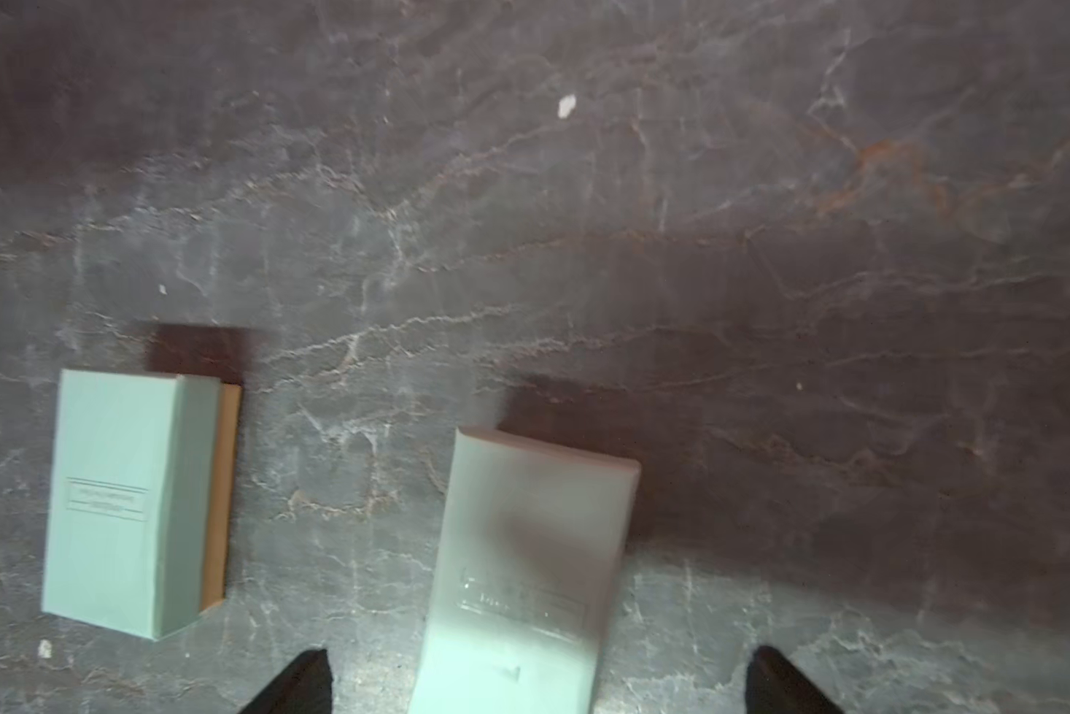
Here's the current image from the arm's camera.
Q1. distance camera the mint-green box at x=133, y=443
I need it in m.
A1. ~0.160 meters

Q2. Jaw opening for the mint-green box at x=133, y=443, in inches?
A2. ~2.1 inches

